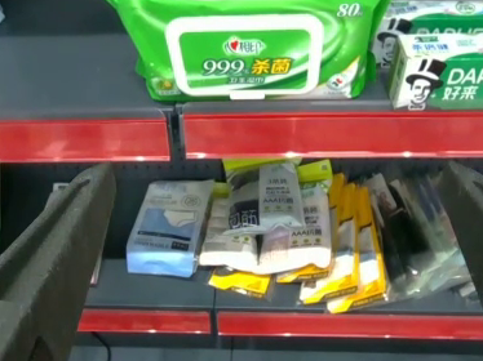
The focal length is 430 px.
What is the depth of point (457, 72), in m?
0.340
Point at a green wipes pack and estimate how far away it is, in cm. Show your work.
Location: (251, 31)
Opposite edges: (128, 30), (375, 30)
Apparent size = 375 - 128 = 247 px
Physical size: about 18.5 cm
Distance = focal length * physical size / apparent size = 430 * 18.5 / 247 = 32.2 cm
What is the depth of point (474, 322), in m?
0.654
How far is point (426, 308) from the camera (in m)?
0.656
